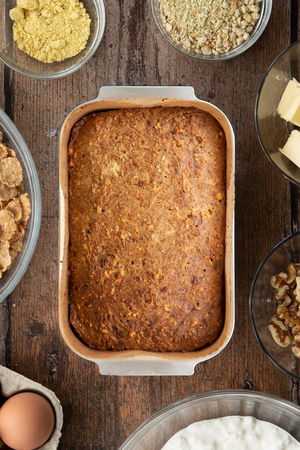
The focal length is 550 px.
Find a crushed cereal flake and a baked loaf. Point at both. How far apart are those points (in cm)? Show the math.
Crushed cereal flake: pixel (25, 206), depth: about 48.0 cm
Baked loaf: pixel (147, 229), depth: about 46.7 cm
Gap across the image: about 10.8 cm
Depth gap = 48.0 - 46.7 = 1.3 cm
Distance = sqrt(gap across the image^2 + depth gap^2) = sqrt(10.8^2 + 1.3^2) = 10.9 cm
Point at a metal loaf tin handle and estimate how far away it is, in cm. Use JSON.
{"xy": [145, 92], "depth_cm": 47.0}
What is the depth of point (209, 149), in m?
0.473
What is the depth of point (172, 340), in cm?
47.8
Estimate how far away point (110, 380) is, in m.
0.528
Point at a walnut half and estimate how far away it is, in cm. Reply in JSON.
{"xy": [280, 331], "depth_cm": 48.8}
